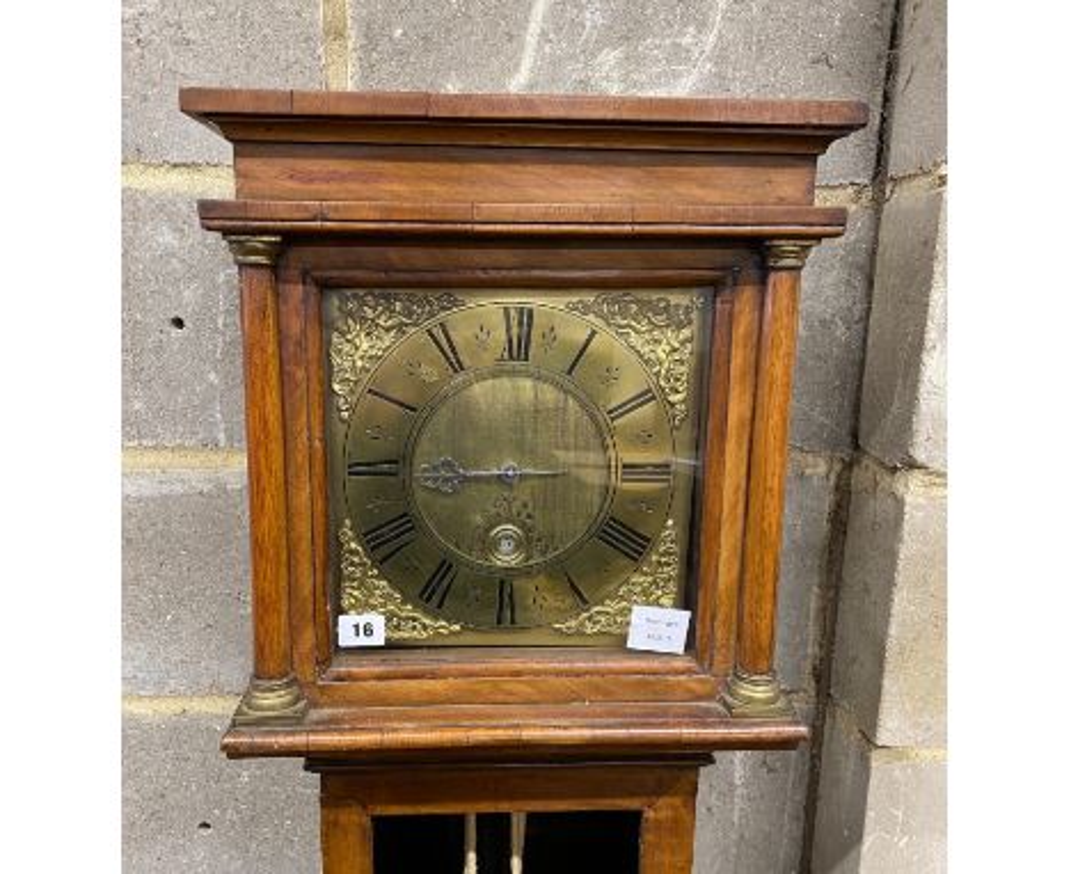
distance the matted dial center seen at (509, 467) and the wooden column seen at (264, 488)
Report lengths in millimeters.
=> Looks like 173 mm.
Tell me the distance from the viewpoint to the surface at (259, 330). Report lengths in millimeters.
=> Its depth is about 967 mm.
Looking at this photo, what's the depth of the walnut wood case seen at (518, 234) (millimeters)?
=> About 967 mm from the camera.
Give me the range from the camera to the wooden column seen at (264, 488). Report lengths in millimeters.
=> It's about 991 mm away.
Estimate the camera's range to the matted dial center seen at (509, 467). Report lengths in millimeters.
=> About 1024 mm from the camera.
